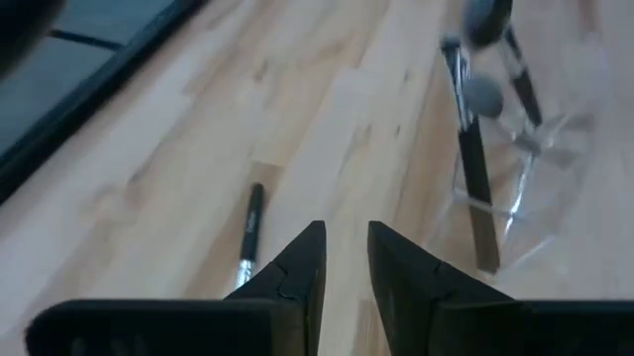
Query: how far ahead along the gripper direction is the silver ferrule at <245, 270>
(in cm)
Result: 10.4
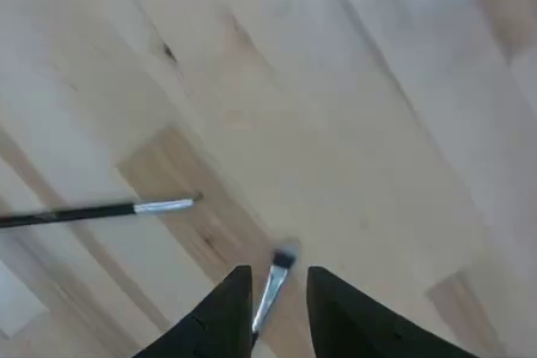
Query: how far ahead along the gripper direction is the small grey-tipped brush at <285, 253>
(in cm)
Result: 8.2
